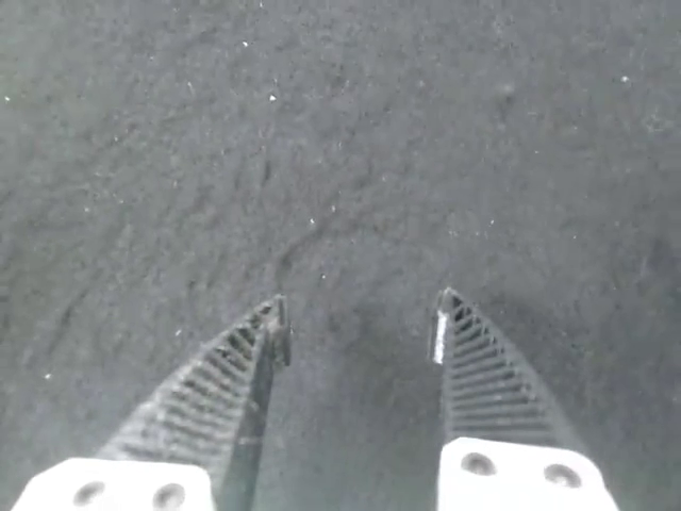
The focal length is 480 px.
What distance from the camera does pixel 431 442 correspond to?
0.480 feet

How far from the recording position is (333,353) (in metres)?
0.151

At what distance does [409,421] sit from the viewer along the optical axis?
0.147 metres

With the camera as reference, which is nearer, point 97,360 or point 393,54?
point 97,360

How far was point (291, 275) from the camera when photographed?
156 millimetres

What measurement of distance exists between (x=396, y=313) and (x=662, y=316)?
0.084 m

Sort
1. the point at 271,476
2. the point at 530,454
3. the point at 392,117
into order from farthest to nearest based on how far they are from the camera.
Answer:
the point at 392,117, the point at 271,476, the point at 530,454

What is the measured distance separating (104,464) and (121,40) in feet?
0.487

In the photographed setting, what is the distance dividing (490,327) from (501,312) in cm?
4.5

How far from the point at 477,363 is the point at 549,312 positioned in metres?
0.063

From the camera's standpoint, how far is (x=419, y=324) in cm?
15.3

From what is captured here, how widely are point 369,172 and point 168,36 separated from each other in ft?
0.284

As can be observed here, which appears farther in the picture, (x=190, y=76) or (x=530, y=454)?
(x=190, y=76)

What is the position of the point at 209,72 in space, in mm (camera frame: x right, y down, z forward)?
(-44, -61, 169)

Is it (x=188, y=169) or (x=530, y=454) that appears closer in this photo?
(x=530, y=454)

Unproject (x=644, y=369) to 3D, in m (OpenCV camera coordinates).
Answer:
(0.096, 0.038, 0.150)

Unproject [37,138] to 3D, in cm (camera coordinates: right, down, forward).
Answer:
(-10.0, -3.7, 16.4)

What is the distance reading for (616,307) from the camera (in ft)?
0.506

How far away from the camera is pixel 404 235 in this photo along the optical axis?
159 mm

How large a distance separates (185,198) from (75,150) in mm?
41

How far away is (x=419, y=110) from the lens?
16.8 centimetres

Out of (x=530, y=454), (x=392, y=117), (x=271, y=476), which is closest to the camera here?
(x=530, y=454)

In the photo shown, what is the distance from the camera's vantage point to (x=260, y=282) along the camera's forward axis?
0.156 m
